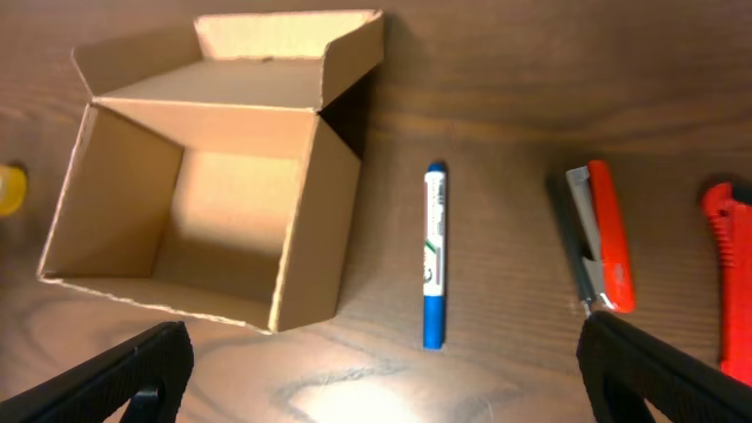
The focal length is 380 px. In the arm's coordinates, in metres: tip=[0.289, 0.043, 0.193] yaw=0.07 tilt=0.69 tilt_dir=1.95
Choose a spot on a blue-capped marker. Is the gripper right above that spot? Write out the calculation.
Blue-capped marker: pixel (435, 244)
Going straight down, the gripper lands at: (438, 314)
Offset right in the picture: about 0.000 m
Offset up in the picture: about 0.050 m
Picture right, in the arm's axes = (cos(yaw), sin(yaw)) = (cos(0.07), sin(0.07)) = (0.998, 0.070)
Picture up, in the arm's axes = (-sin(yaw), cos(yaw)) = (-0.070, 0.998)
Move = offset right * picture right + offset up * picture up = 0.000 * (0.998, 0.070) + 0.050 * (-0.070, 0.998) = (-0.004, 0.050) m
New position = tip + move = (0.289, 0.043) + (-0.004, 0.050) = (0.285, 0.093) m
Distance to move = sqrt((-0.004)^2 + 0.050^2) = 0.050 m
Lined up (within 0.02 m)? 0.050 >= 0.02, so no
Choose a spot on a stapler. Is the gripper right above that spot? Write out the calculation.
Stapler: pixel (596, 256)
Going straight down, the gripper lands at: (438, 314)
Offset right in the picture: about 0.106 m
Offset up in the picture: about 0.039 m
Picture right, in the arm's axes = (cos(yaw), sin(yaw)) = (cos(0.07), sin(0.07)) = (0.998, 0.070)
Picture up, in the arm's axes = (-sin(yaw), cos(yaw)) = (-0.070, 0.998)
Move = offset right * picture right + offset up * picture up = 0.106 * (0.998, 0.070) + 0.039 * (-0.070, 0.998) = (0.103, 0.046) m
New position = tip + move = (0.289, 0.043) + (0.103, 0.046) = (0.392, 0.089) m
Distance to move = sqrt(0.103^2 + 0.046^2) = 0.113 m
Lined up (within 0.02 m)? 0.113 >= 0.02, so no
